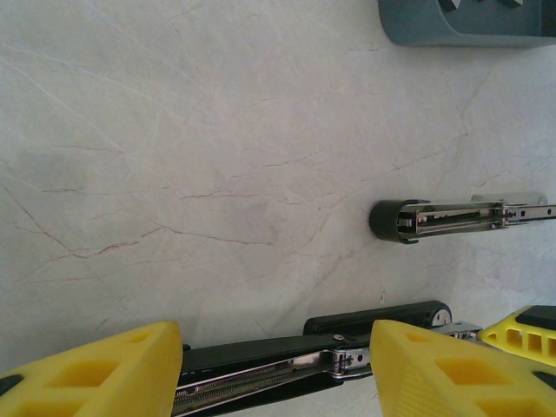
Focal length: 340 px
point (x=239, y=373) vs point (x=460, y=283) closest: point (x=239, y=373)
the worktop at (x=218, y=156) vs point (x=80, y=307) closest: point (x=80, y=307)
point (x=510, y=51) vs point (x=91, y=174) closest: point (x=91, y=174)
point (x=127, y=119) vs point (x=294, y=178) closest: point (x=127, y=119)
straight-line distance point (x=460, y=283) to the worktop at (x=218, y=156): 250 millimetres
